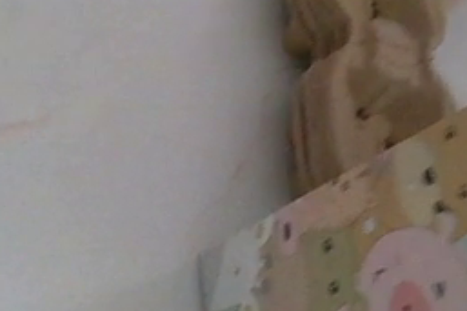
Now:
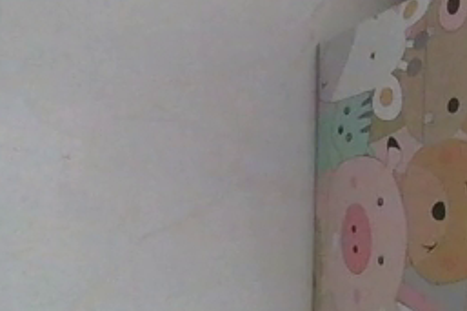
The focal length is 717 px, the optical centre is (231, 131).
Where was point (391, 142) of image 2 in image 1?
out of view
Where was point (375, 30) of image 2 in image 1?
[237, 247]
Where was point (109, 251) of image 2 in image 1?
out of view
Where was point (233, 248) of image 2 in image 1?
out of view
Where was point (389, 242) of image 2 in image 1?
out of view
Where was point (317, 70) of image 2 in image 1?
[200, 278]
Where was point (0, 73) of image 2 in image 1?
out of view
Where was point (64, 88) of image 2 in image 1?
out of view
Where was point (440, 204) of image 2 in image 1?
out of view
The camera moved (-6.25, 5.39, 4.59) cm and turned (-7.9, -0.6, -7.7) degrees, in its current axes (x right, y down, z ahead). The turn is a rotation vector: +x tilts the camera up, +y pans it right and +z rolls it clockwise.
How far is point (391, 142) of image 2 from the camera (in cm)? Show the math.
Same point in image 1: out of view, so can't triangulate
Depth ≈ 29.5 cm
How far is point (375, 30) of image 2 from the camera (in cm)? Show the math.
Same point in image 1: (237, 247)
Lens distortion: small
With the camera's turn undone = (237, 247) rotated by (7.9, 0.6, 7.7) degrees = (236, 148)
Disparity in x = 236 - 375 = -139 px
Pixels from centre = 236 - 231 = 5 px
Depth = (focal length · move right - pixels from centre · move ahead) / disparity = (717 · (-6.25) - 5 · 4.59) / (-139) = (-4481.25 - 22.95) / (-139) = -4504.2 / (-139) = 32.4 cm
